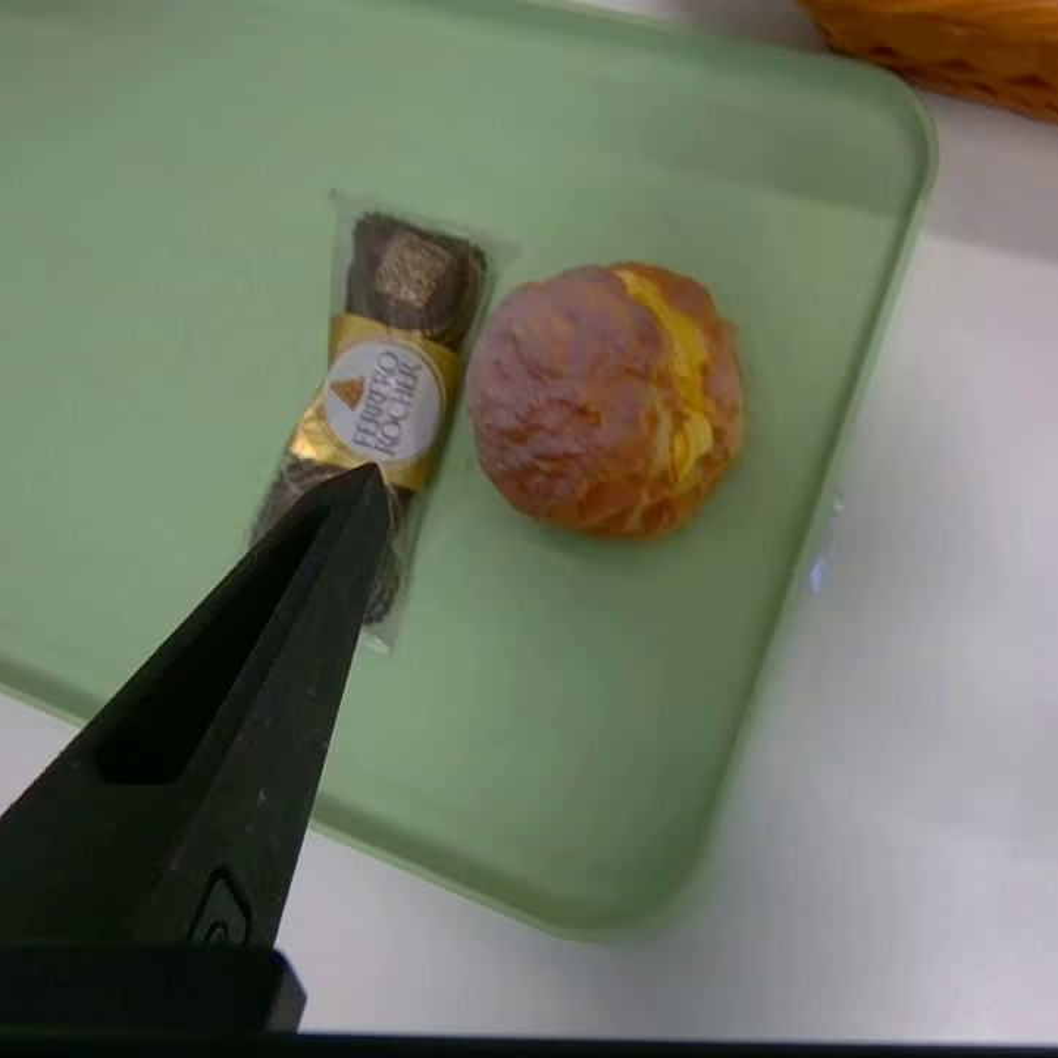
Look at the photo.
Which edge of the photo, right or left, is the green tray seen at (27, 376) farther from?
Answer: right
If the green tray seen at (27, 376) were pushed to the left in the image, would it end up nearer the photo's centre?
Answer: no
